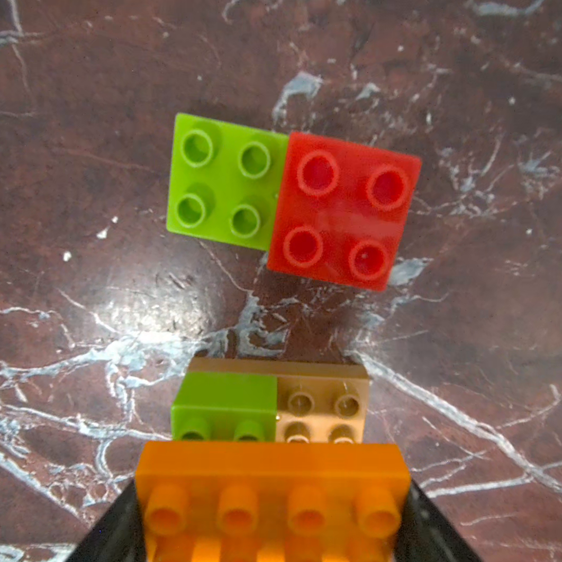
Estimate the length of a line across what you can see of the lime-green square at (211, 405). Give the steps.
Actual size ~ 3.1 cm
Edge pixels: (172, 405), (276, 407)
Size in pixels = sqrt((276 - 172)**2 + (407 - 405)**2) = 104 px
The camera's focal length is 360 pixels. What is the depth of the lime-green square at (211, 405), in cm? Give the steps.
Depth = focal length * actual size / size in pixels = 360 * 3.1 / 104 = 10.7 cm
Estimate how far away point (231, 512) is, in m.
0.080
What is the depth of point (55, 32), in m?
0.103
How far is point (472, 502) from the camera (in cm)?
15.0
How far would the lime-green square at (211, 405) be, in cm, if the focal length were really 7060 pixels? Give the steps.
Depth = focal length * actual size / size in pixels = 7060 * 3.1 / 104 = 210.4 cm
